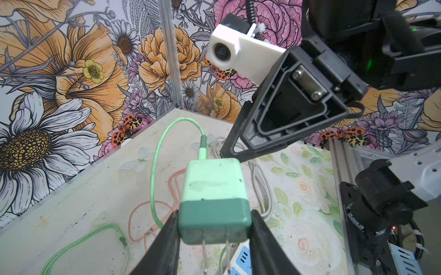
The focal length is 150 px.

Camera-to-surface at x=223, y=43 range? 0.164 metres
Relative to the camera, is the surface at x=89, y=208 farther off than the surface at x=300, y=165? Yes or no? No
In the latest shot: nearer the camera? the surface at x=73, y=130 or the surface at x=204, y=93 The surface at x=73, y=130
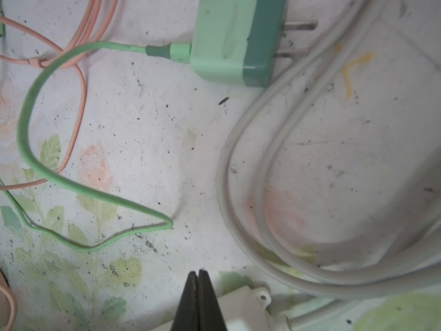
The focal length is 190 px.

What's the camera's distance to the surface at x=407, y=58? 0.106 metres
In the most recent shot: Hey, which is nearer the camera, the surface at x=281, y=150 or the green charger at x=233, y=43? The green charger at x=233, y=43
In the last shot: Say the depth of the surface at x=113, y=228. 0.161 metres
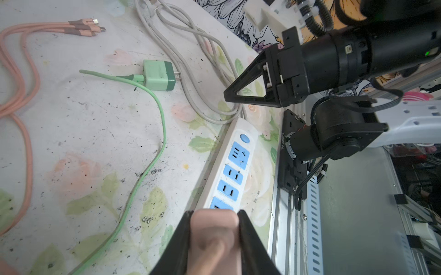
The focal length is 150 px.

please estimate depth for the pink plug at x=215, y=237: 0.078 metres
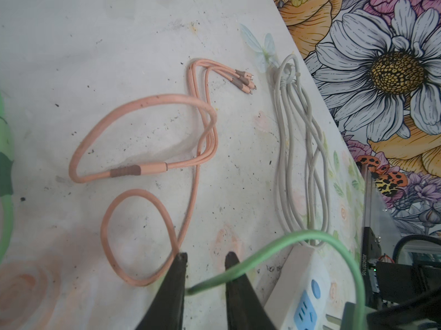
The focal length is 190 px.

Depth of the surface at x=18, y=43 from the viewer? 0.111 metres
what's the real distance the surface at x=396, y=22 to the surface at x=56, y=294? 0.655 metres
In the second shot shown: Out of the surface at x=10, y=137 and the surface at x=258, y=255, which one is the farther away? The surface at x=10, y=137
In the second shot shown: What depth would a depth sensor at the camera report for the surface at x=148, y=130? 0.143 metres
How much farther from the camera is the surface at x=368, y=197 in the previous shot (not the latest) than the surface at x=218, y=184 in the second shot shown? 0.324 metres
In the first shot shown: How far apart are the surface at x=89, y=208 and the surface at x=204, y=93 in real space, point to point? 0.595 metres
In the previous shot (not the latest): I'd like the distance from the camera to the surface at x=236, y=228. 0.080 metres
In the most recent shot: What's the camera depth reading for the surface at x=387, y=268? 0.366 metres
